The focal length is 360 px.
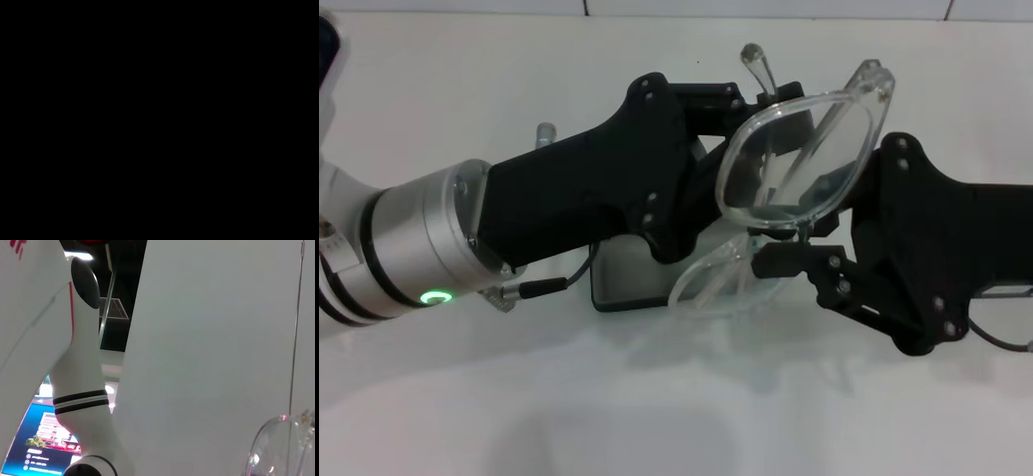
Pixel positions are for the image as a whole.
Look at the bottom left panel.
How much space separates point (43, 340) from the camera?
0.330 m

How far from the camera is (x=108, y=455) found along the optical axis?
437mm

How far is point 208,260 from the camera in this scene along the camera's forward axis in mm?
881

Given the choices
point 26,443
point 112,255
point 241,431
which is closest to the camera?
point 241,431

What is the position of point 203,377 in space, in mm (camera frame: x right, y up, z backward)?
(102, -43, -801)

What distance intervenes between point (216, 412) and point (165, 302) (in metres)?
0.292

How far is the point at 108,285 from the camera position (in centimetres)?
268.0

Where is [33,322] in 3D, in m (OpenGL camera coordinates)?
(-0.103, 0.030, -0.304)

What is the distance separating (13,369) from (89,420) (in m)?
0.162

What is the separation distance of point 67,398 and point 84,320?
0.094 m

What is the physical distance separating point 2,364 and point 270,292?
2.253 ft

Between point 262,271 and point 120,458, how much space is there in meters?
0.588

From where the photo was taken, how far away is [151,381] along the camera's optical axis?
82.0 cm

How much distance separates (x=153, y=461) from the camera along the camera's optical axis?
0.766 m

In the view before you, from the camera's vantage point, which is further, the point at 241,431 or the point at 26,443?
the point at 26,443

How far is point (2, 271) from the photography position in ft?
0.798

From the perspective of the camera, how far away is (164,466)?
2.490ft

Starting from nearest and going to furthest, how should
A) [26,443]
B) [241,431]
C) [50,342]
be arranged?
[50,342] < [241,431] < [26,443]

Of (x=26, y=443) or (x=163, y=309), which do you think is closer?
(x=163, y=309)

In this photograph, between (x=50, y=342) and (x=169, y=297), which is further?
(x=169, y=297)

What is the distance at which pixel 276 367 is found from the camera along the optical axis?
77.6 cm

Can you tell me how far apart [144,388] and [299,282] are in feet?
1.384

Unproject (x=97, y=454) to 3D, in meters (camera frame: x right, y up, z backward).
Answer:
(-0.072, -0.117, -0.434)
